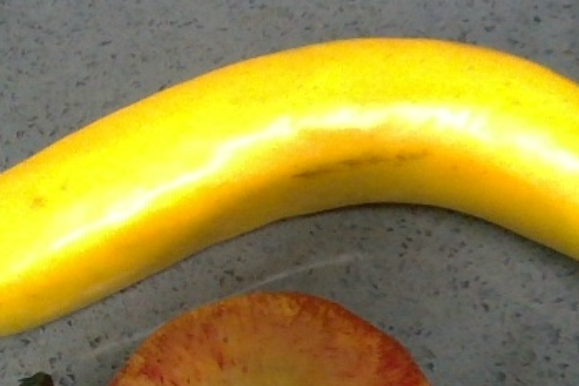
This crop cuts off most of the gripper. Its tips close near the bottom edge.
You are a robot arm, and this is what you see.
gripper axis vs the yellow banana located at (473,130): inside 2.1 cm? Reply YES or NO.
NO

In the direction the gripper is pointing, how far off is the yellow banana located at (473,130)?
Approx. 61 mm.

